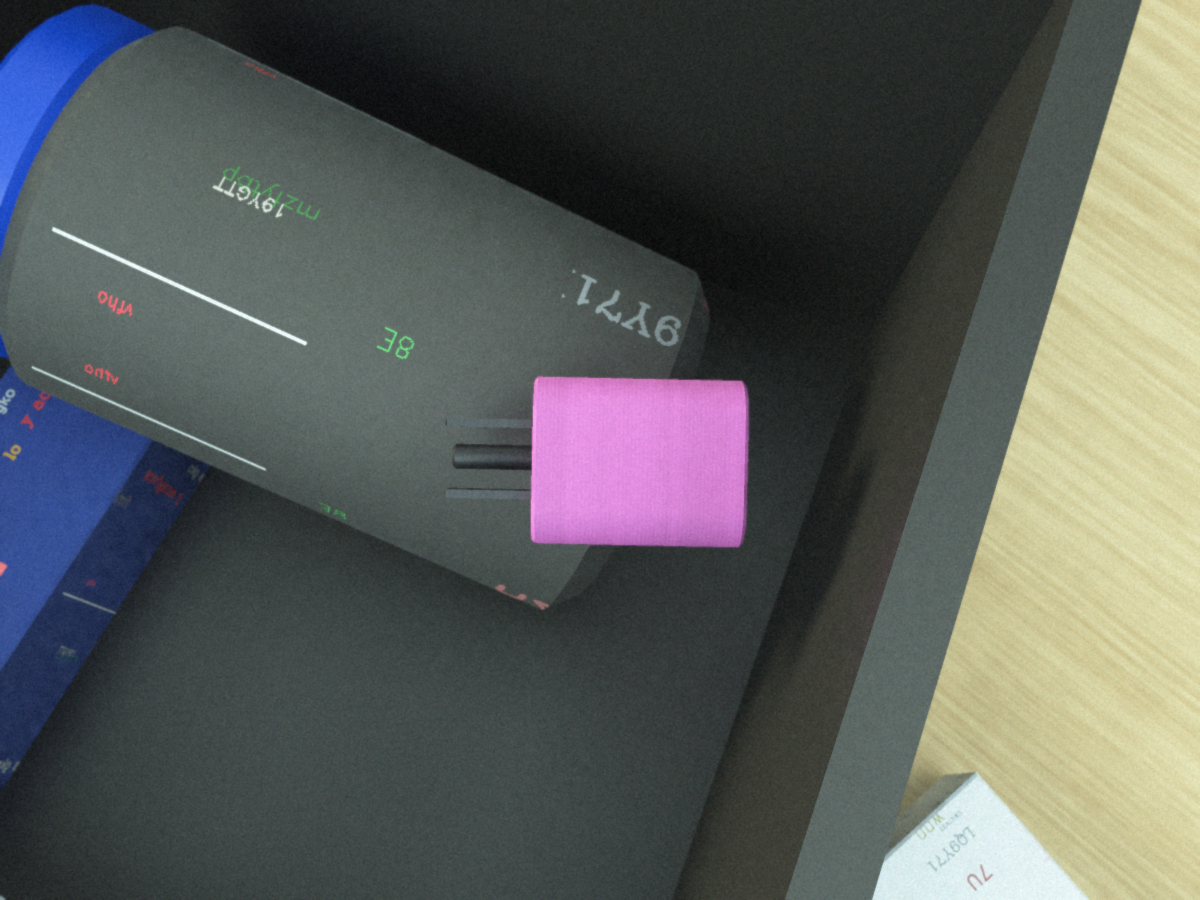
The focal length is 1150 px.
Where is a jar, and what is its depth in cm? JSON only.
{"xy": [307, 289], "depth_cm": 22.3}
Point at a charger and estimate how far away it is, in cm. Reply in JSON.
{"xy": [625, 461], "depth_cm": 19.6}
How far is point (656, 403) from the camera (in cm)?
19.6
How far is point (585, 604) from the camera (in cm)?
31.5
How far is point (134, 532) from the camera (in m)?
0.304
